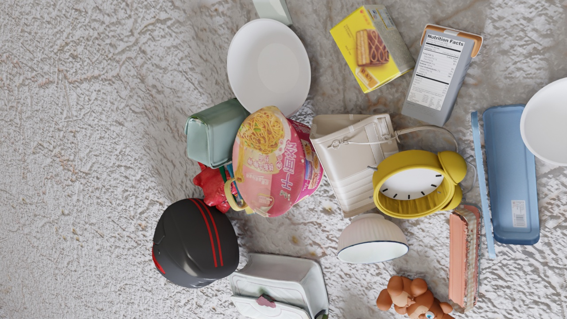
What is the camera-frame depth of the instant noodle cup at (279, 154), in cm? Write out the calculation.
Opposite edges: (273, 106), (273, 216)
Actual size across the line of sight ≈ 19.0 cm
Size in the image = 216 - 106 = 110 px
Focal length ≈ 410 px
Depth = focal length × actual size / size in the image = 410 × 19.0 / 110 = 70.8 cm
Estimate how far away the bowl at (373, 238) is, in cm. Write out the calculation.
Opposite edges: (337, 247), (408, 247)
Actual size across the line of sight ≈ 12.2 cm
Size in the image = 408 - 337 = 71 px
Depth = focal length × actual size / size in the image = 410 × 12.2 / 71 = 70.5 cm
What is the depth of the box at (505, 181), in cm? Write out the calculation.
Opposite edges: (497, 106), (516, 244)
Actual size across the line of sight ≈ 19.0 cm
Size in the image = √((516 - 497)² + (244 - 106)²) = 139 px
Depth = focal length × actual size / size in the image = 410 × 19.0 / 139 = 56.0 cm
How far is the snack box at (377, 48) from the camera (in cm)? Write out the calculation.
Opposite edges: (353, 11), (391, 80)
Actual size across the line of sight ≈ 11.3 cm
Size in the image = √((391 - 353)² + (80 - 11)²) = 79 px
Depth = focal length × actual size / size in the image = 410 × 11.3 / 79 = 58.6 cm
